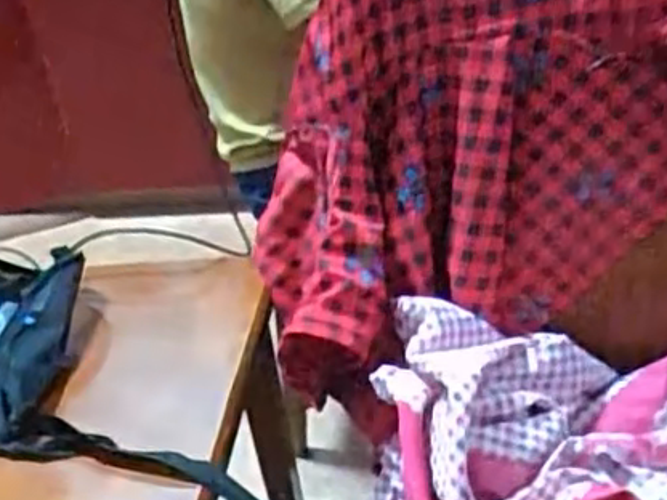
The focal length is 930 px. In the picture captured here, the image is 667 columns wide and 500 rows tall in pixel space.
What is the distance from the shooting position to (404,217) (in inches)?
30.31

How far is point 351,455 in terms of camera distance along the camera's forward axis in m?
1.467

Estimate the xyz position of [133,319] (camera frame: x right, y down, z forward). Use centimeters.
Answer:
(-23.4, 8.3, 110.6)

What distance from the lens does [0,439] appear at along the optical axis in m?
0.901

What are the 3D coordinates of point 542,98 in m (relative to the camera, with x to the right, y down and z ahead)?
(0.164, -0.118, 0.733)

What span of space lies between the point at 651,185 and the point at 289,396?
0.838 metres

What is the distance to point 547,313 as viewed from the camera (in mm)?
782

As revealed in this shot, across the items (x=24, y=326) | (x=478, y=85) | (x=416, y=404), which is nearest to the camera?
(x=416, y=404)

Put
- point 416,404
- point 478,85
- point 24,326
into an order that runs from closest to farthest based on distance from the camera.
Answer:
point 416,404
point 478,85
point 24,326

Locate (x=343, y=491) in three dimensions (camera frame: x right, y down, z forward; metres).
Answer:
(0.016, 0.369, 1.397)

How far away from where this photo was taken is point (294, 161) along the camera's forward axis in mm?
866

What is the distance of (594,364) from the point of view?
0.749 metres

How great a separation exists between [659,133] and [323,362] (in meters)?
0.322

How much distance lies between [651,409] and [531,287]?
0.459ft

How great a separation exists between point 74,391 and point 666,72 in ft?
2.293

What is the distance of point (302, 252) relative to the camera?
2.768 ft

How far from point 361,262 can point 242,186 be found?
0.540m

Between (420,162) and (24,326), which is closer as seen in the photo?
(420,162)

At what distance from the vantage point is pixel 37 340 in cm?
101.0

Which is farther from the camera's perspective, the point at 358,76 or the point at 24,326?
the point at 24,326

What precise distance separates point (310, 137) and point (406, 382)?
0.788ft

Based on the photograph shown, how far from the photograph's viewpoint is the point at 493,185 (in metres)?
0.757

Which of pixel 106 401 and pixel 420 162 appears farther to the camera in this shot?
pixel 106 401
